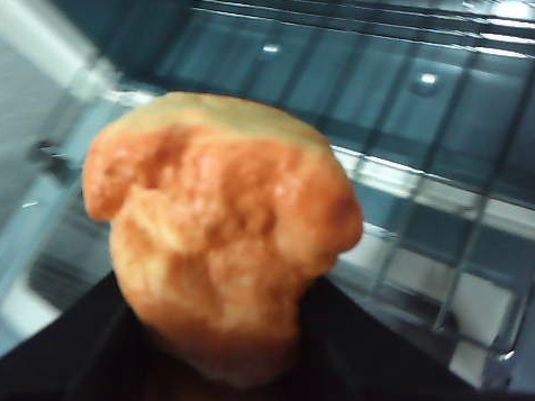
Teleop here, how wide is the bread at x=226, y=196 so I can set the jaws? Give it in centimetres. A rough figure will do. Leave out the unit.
4
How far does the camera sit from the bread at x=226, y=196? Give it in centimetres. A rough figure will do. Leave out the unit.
8
